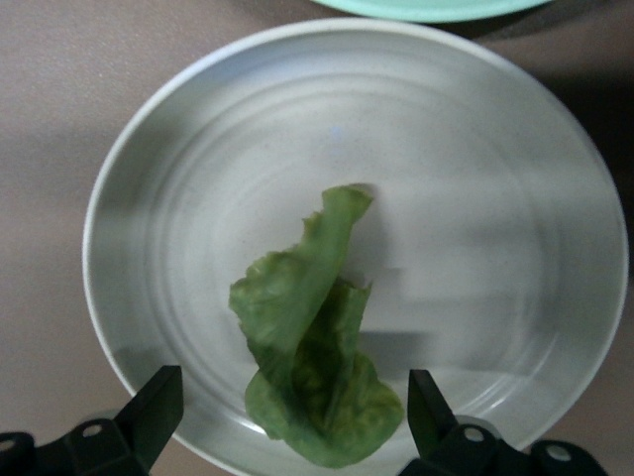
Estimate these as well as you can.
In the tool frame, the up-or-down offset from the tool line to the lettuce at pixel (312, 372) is 1.7 cm up.
